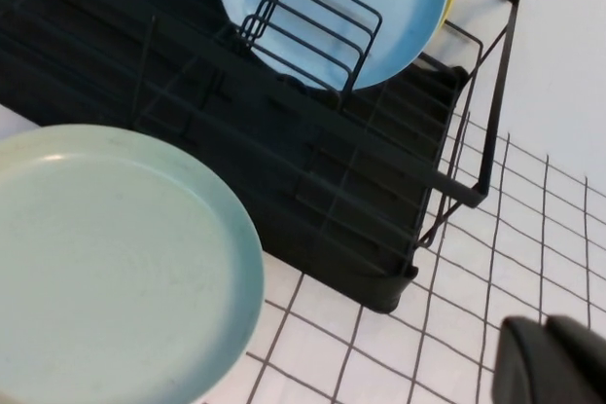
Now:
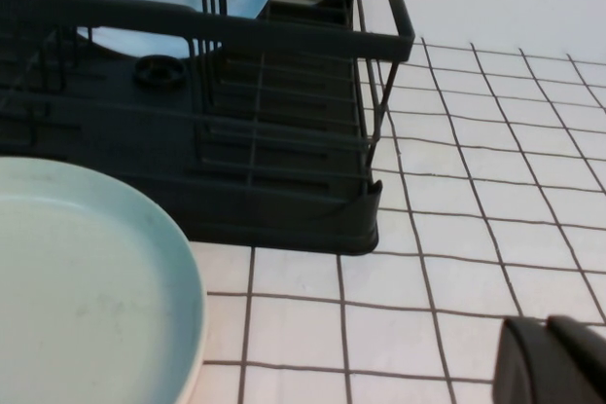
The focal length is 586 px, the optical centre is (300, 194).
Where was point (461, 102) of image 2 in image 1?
[513, 210]
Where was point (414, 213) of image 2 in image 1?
[433, 295]
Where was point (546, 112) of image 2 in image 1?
[578, 248]
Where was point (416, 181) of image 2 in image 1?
[446, 267]
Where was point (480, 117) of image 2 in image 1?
[522, 230]
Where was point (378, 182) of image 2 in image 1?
[416, 268]
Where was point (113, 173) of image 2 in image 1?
[227, 177]
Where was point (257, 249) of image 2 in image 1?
[305, 276]
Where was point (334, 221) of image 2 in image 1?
[370, 282]
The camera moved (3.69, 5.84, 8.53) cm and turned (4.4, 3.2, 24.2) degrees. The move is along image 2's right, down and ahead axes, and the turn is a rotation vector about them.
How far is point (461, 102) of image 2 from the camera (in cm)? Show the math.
Match in image 1: (513, 210)
Lens distortion: small
Without the rotation = (513, 210) rotated by (-4.4, -3.2, -24.2) degrees = (475, 173)
Shift in y = 173 - 102 = 71 px
Pixels from centre = 173 - 194 = -21 px
Depth = (focal length · move down - pixels from centre · move ahead) / shift = (586 · 5.84 - (-21) · 8.53) / 71 = (3422.24 - (-179.13)) / 71 = 3601.37 / 71 = 50.7 cm
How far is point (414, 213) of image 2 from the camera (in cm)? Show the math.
Match in image 1: (433, 295)
Lens distortion: small
Without the rotation = (433, 295) rotated by (-4.4, -3.2, -24.2) degrees = (440, 282)
Shift in y = 282 - 213 = 69 px
Pixels from centre = 282 - 194 = 88 px
Depth = (focal length · move down - pixels from centre · move ahead) / shift = (586 · 5.84 - 88 · 8.53) / 69 = (3422.24 - 750.64) / 69 = 2671.6 / 69 = 38.7 cm
